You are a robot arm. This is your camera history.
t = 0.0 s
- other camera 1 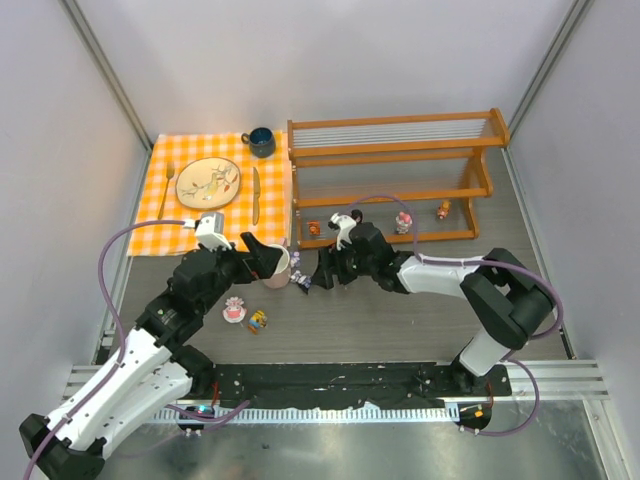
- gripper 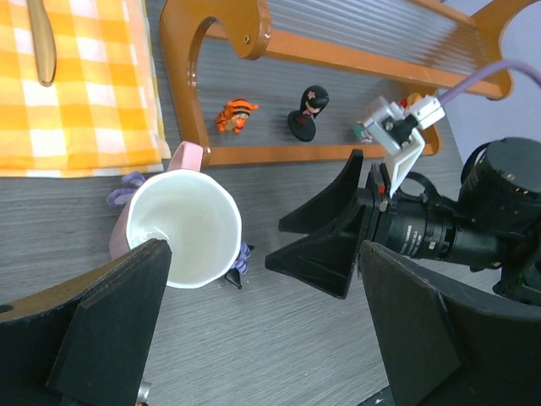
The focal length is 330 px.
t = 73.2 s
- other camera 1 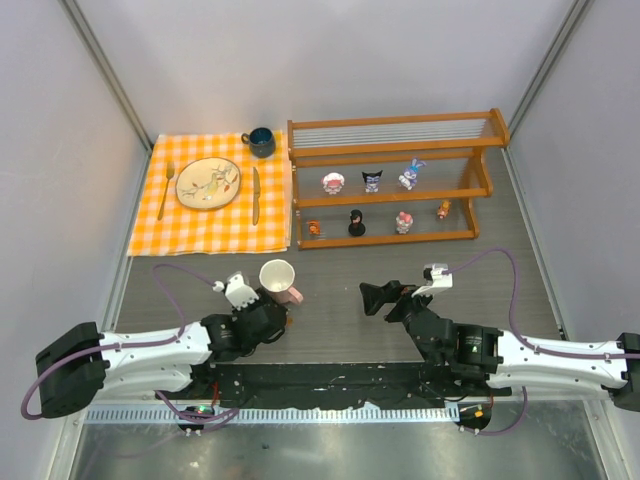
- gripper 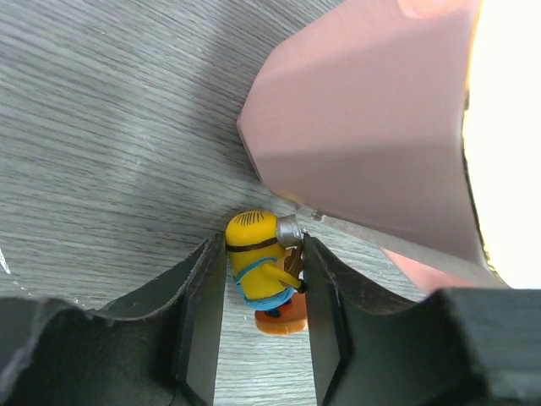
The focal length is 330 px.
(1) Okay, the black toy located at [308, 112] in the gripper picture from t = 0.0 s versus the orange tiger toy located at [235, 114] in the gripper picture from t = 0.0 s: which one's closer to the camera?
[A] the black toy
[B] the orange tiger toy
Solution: [B] the orange tiger toy
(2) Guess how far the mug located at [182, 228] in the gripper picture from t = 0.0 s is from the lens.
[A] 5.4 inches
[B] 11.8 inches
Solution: [B] 11.8 inches
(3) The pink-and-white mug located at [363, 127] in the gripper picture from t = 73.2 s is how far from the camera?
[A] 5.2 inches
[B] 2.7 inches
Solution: [B] 2.7 inches
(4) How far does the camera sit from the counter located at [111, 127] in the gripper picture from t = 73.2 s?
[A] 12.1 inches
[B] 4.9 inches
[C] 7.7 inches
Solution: [B] 4.9 inches
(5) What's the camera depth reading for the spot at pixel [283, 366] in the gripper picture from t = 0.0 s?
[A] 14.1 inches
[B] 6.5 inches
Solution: [A] 14.1 inches
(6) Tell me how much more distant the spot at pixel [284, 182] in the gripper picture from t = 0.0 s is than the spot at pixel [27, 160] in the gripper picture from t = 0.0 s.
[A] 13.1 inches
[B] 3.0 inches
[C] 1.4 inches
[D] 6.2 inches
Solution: [D] 6.2 inches
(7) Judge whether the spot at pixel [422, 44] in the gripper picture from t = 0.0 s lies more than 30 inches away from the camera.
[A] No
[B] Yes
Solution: [A] No
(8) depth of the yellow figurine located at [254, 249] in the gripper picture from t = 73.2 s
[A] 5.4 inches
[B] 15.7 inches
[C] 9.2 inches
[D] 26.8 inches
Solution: [A] 5.4 inches
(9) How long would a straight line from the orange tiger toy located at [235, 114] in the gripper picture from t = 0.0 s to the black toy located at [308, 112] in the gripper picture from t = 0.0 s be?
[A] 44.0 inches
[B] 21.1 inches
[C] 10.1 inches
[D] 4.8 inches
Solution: [D] 4.8 inches
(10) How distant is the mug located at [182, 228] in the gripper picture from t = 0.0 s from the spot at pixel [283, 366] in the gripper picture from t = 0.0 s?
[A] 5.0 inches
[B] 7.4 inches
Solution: [B] 7.4 inches
